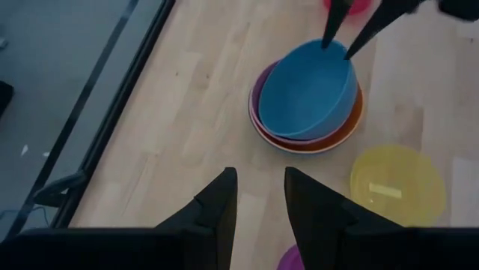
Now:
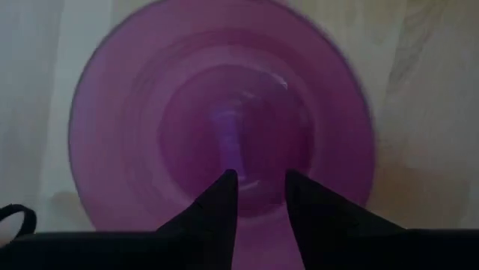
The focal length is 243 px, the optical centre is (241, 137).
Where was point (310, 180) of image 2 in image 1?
on the gripper
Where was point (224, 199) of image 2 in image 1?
on the gripper
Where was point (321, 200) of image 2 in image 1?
on the gripper
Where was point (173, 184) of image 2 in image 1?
out of view
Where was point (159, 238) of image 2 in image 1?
on the gripper
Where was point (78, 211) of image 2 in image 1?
out of view
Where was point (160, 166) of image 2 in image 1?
out of view
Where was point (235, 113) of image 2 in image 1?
out of view
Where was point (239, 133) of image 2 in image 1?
out of view
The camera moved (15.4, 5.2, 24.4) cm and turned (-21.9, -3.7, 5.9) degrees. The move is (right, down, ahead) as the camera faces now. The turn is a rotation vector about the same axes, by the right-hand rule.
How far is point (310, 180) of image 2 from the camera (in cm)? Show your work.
In image 1: it moves with the camera, so can't triangulate
Estimated depth ~ 9.2 cm
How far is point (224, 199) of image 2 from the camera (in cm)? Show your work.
In image 1: it moves with the camera, so can't triangulate
Estimated depth ~ 7.5 cm
